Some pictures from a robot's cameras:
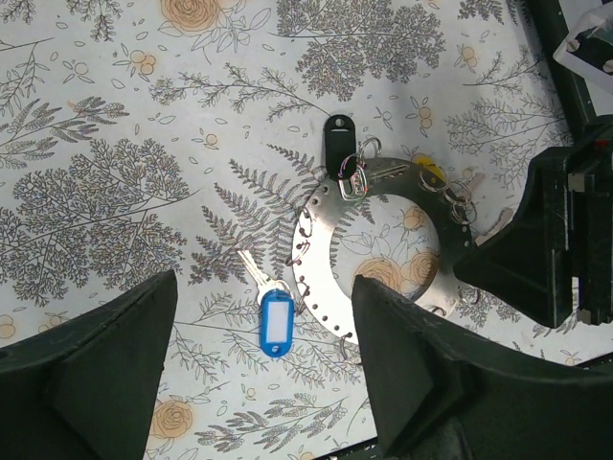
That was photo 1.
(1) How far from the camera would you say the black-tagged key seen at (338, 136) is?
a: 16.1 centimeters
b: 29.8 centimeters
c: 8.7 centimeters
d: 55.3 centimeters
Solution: b
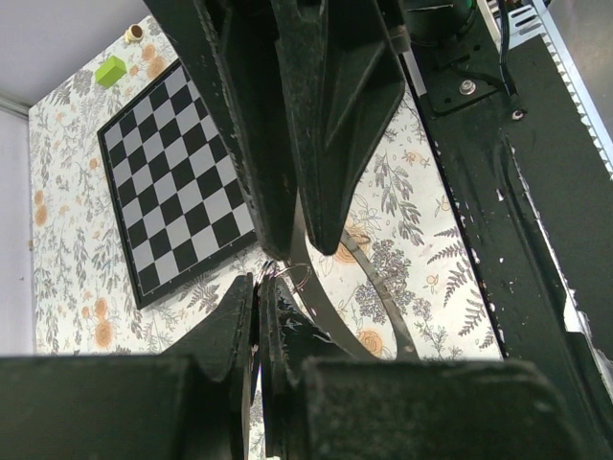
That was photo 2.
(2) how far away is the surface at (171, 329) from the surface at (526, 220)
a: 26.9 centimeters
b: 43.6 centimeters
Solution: b
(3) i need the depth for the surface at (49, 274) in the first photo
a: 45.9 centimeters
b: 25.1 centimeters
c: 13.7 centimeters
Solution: b
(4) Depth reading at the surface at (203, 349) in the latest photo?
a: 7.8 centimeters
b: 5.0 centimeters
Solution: a
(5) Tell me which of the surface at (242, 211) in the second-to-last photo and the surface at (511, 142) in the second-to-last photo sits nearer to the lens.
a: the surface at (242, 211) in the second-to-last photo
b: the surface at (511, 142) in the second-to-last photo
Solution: a
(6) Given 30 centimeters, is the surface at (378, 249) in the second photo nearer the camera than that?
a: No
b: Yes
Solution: a
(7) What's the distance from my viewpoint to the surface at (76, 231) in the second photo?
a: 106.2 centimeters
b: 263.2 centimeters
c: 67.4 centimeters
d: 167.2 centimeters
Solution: c
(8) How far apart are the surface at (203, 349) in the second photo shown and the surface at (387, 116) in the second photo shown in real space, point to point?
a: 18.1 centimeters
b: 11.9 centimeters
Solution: b
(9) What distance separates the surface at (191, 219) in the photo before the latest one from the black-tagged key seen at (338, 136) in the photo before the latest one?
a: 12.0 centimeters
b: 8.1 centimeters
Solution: a
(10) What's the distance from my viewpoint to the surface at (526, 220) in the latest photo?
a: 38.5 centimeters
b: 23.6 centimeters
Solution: a
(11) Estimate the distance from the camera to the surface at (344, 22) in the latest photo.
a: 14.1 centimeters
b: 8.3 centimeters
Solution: a
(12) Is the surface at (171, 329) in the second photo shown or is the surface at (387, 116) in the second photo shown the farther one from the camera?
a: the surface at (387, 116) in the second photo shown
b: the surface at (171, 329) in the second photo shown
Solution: b
